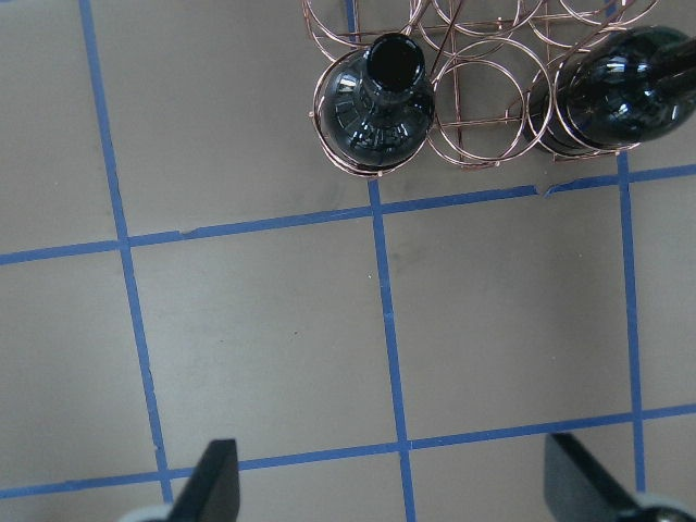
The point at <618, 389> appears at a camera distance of 0.50 metres.
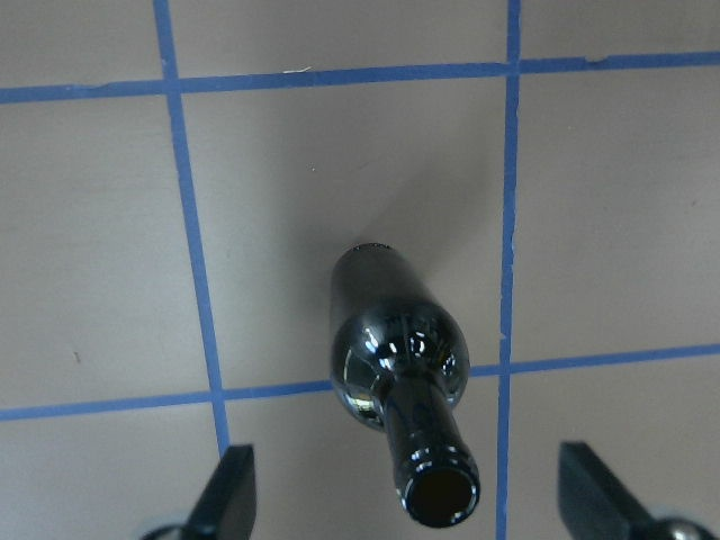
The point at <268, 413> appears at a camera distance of 0.43 metres.
